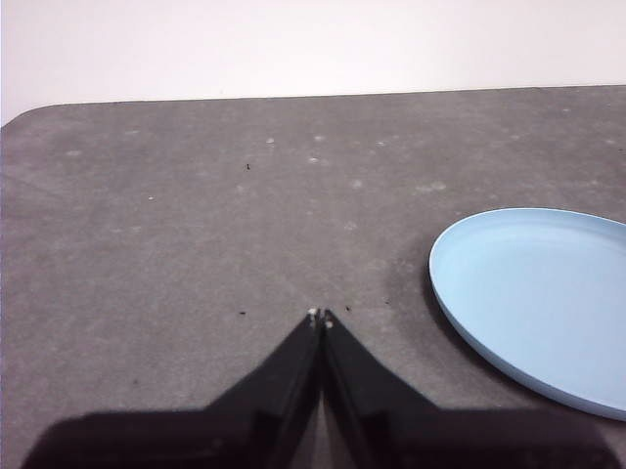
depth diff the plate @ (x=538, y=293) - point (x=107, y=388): 6.5 centimetres
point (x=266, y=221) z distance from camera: 40.6 centimetres
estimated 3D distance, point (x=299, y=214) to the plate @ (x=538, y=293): 21.0 centimetres
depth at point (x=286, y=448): 7.8 centimetres
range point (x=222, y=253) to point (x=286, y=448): 29.4 centimetres
